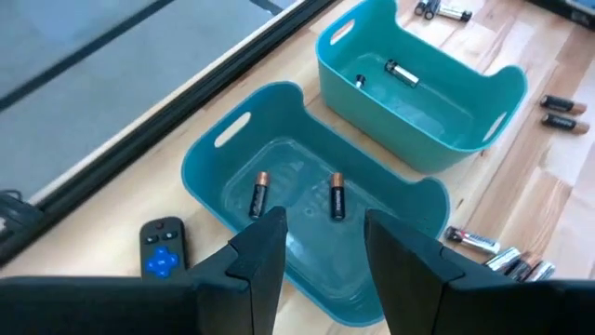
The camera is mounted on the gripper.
Q1. Lateral shift needed to align the end effector with the blue bin near (437, 121)?
A: right by 0.160 metres B: left by 0.160 metres
A1. A: right by 0.160 metres

Q2. How much should the claw move across and up or down to aim at the silvery-grey battery near (482, 243)?
A: left by 0.172 metres, up by 0.115 metres B: right by 0.172 metres, down by 0.115 metres C: right by 0.172 metres, up by 0.115 metres D: left by 0.172 metres, down by 0.115 metres
A2. B: right by 0.172 metres, down by 0.115 metres

Q3. Which direction and how far sideways to align the fingertips with the black remote near (164, 264)?
A: right by 0.132 metres B: left by 0.132 metres
A3. B: left by 0.132 metres

